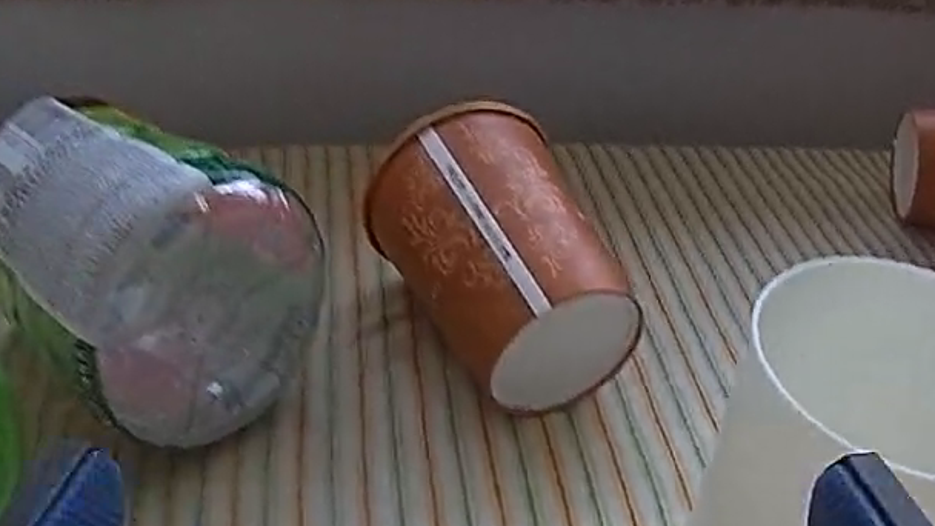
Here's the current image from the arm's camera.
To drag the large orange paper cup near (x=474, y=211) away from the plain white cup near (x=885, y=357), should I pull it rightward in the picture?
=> no
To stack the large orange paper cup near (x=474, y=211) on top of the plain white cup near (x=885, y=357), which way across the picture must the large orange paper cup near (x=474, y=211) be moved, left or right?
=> right
